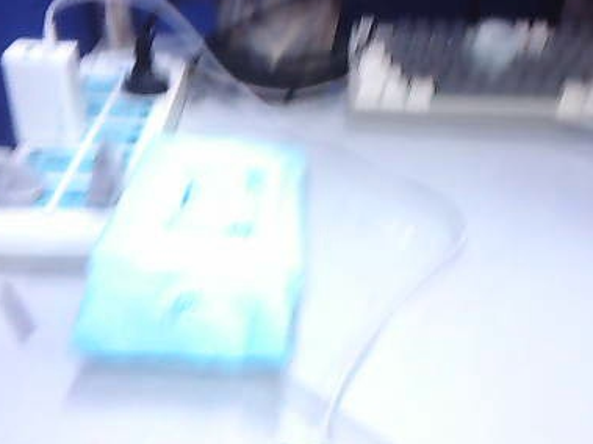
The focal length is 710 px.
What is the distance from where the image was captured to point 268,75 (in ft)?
2.320

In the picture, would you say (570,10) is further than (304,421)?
Yes

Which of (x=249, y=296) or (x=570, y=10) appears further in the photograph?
(x=570, y=10)

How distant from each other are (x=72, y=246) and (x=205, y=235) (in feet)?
0.332

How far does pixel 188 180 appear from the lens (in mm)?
498

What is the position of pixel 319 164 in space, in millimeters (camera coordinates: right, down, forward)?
(20, -50, 622)

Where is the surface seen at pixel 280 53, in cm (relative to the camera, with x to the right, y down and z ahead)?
(-1.6, -17.0, 71.2)

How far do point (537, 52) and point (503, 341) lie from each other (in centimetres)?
37.4

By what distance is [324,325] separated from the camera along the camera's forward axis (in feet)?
1.514

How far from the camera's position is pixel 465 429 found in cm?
39.6

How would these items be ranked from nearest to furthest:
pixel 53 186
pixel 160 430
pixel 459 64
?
1. pixel 160 430
2. pixel 53 186
3. pixel 459 64

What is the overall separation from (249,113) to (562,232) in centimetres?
32.1

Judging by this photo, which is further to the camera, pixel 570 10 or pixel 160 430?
pixel 570 10

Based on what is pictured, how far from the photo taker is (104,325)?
0.408 meters

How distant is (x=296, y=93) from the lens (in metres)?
0.709

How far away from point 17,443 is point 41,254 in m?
0.142

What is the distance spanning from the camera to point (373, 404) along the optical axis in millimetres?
410

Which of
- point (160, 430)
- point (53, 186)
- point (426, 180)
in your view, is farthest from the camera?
point (426, 180)

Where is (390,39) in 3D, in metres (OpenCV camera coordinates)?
(0.097, -0.190, 0.723)

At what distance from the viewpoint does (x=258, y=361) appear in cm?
43.7

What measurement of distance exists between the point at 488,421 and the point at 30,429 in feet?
0.813

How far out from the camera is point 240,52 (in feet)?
2.361

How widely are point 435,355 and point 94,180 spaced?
0.257 metres
